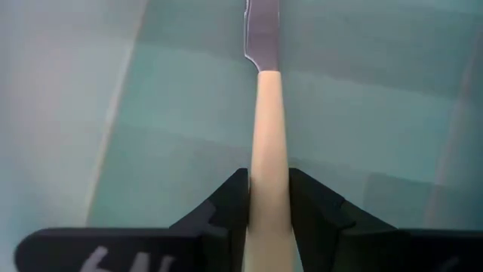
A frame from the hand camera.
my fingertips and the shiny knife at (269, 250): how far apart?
0.031 metres.
